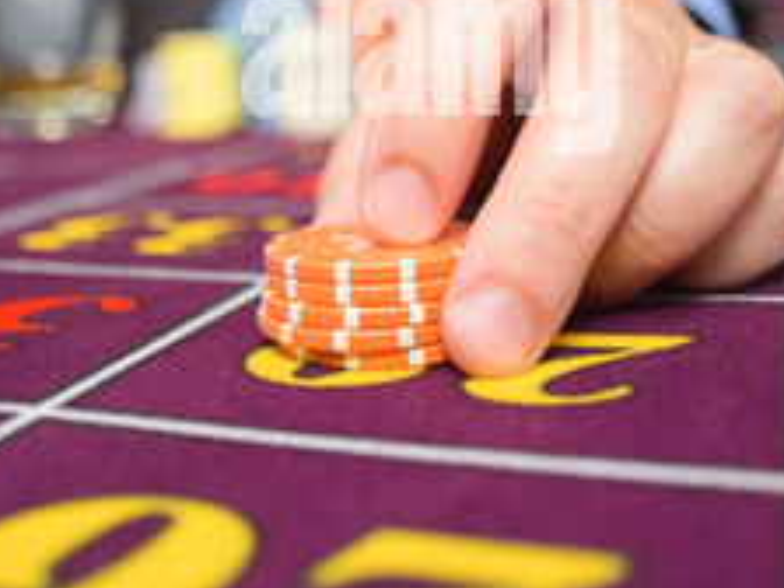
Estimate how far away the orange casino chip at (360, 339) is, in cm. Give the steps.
Edge pixels: (260, 327), (440, 343)
Real size ≈ 3.0 cm
Size in pixels = √((440 − 260)² + (343 − 327)²) = 181 px
Focal length ≈ 1340 px
Distance = focal length × real size / size in pixels = 1340 × 3.0 / 181 = 22.2 cm
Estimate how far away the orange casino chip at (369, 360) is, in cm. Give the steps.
Edge pixels: (280, 353), (445, 354)
Real size ≈ 2.7 cm
Size in pixels = √((445 − 280)² + (354 − 353)²) = 165 px
Distance = focal length × real size / size in pixels = 1340 × 2.7 / 165 = 21.9 cm
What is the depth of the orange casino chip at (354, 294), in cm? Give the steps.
Edge pixels: (263, 294), (444, 291)
Real size ≈ 2.9 cm
Size in pixels = √((444 − 263)² + (294 − 291)²) = 181 px
Distance = focal length × real size / size in pixels = 1340 × 2.9 / 181 = 21.5 cm
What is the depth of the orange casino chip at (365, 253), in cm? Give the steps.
Edge pixels: (264, 257), (459, 255)
Real size ≈ 3.3 cm
Size in pixels = √((459 − 264)² + (257 − 255)²) = 195 px
Distance = focal length × real size / size in pixels = 1340 × 3.3 / 195 = 22.7 cm
